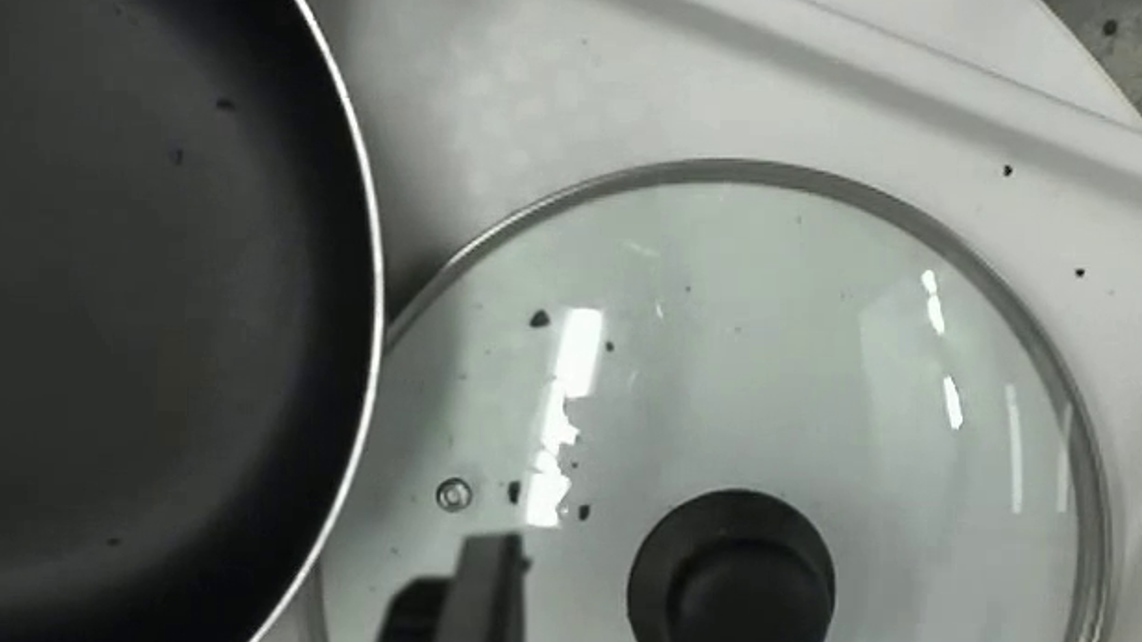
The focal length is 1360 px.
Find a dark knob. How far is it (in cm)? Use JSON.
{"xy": [733, 576], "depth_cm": 38.2}
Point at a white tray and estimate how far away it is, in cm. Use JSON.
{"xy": [561, 54], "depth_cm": 39.8}
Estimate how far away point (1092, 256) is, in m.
0.418
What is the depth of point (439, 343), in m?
0.407
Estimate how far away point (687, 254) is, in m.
0.410
